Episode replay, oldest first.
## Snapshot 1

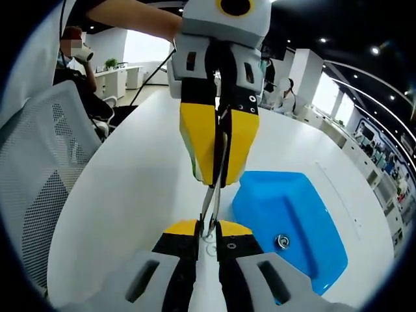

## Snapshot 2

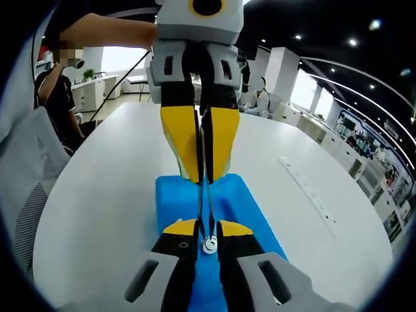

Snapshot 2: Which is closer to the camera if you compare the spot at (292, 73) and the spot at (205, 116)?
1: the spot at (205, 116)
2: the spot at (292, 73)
1
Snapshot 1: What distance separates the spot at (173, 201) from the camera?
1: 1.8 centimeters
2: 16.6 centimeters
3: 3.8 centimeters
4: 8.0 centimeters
2
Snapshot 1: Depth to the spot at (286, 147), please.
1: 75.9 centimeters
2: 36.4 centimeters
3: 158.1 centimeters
2
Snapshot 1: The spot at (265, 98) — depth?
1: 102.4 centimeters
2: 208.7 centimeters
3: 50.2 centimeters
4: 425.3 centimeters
2
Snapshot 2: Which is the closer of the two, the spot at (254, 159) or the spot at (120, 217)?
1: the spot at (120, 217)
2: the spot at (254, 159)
1
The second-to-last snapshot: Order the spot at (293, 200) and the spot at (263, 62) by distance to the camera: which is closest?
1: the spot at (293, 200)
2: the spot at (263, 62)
1
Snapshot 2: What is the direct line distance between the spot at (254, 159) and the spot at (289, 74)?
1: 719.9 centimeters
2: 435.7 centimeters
2
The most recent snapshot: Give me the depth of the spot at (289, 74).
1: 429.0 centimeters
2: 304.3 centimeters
2
